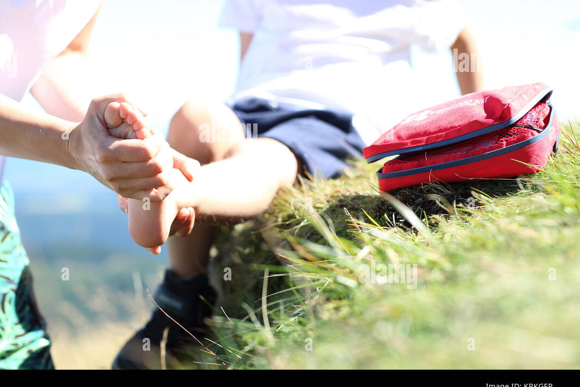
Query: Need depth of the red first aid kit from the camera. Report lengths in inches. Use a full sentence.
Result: As far as I can tell, the red first aid kit is 25.7 inches from the camera.
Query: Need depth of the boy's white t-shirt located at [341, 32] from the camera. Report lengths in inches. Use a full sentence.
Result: As far as I can tell, the boy's white t-shirt located at [341, 32] is 40.1 inches from the camera.
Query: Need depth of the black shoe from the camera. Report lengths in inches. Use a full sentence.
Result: As far as I can tell, the black shoe is 32.7 inches from the camera.
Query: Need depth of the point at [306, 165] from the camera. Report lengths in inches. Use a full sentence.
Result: As far as I can tell, the point at [306, 165] is 33.7 inches from the camera.
